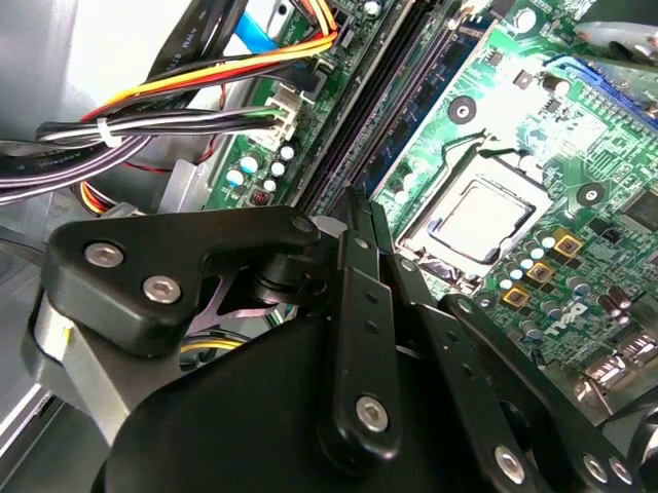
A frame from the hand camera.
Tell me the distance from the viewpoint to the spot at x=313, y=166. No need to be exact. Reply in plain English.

The distance between the lens and the spot at x=313, y=166 is 17 centimetres.

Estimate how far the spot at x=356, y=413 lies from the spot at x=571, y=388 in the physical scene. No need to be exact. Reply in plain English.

distance from the spot at x=571, y=388 to the spot at x=356, y=413 is roughly 23 centimetres

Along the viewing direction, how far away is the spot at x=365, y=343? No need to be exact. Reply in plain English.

Seen from the camera, the spot at x=365, y=343 lies at a depth of 8 centimetres.

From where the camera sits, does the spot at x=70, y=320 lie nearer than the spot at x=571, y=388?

yep

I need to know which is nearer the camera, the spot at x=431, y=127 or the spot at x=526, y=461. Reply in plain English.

Of the spot at x=526, y=461 and the spot at x=431, y=127, the one nearer the lens is the spot at x=526, y=461.

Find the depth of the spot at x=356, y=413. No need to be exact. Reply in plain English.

From the lens, the spot at x=356, y=413 is about 6 centimetres away.

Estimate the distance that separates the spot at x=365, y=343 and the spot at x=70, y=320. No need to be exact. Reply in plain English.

A string stretched from the spot at x=365, y=343 to the spot at x=70, y=320 would measure 5 centimetres.

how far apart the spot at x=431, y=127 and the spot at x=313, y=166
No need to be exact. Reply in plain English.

As the crow flies, the spot at x=431, y=127 to the spot at x=313, y=166 is 5 centimetres.

